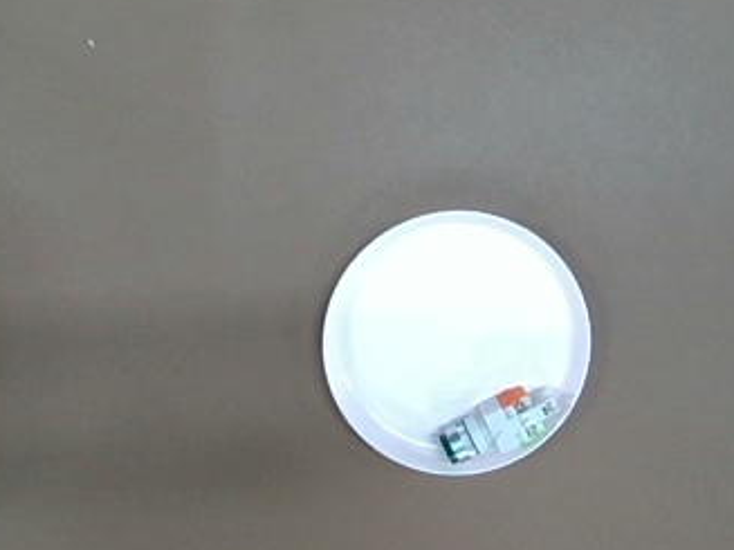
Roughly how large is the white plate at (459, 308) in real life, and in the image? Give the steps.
Actual size ≈ 18.2 cm
Edge pixels: (324, 343), (589, 343)
Size in pixels = 589 − 324 = 265 px
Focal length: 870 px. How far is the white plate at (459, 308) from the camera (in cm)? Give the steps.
Depth = focal length × actual size / size in pixels = 870 × 18.2 / 265 = 59.8 cm
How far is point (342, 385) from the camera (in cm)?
61.0
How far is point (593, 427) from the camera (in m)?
0.62
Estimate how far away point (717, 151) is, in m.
0.59
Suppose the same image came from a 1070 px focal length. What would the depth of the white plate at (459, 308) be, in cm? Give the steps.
Depth = focal length × actual size / size in pixels = 1070 × 18.2 / 265 = 73.5 cm
